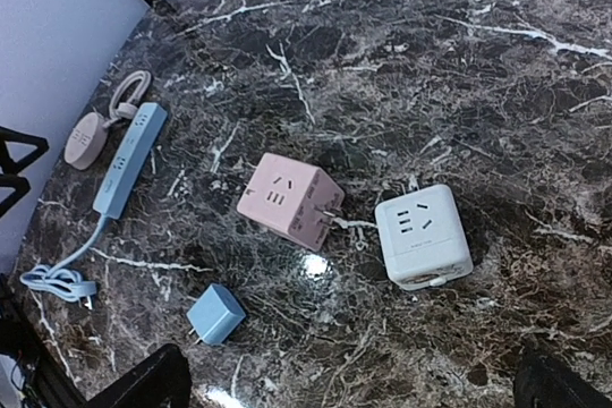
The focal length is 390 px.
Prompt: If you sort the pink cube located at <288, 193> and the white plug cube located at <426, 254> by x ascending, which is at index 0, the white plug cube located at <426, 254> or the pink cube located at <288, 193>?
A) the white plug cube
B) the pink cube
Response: B

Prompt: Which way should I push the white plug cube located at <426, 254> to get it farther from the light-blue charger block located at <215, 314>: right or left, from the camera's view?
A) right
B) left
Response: A

